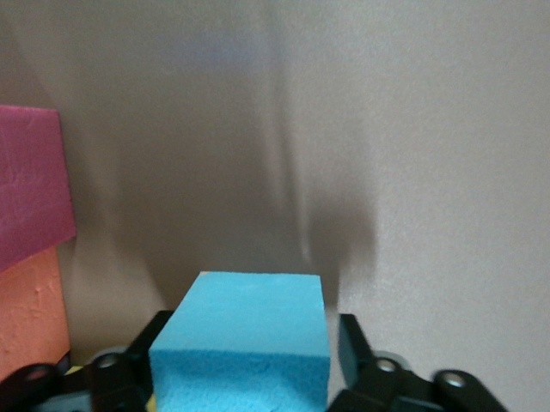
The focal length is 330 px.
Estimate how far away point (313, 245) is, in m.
0.157
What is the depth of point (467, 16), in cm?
13.2
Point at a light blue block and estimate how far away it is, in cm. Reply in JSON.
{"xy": [241, 347], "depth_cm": 10.7}
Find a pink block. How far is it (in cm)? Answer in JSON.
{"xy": [37, 218], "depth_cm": 13.6}
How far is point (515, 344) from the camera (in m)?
0.165
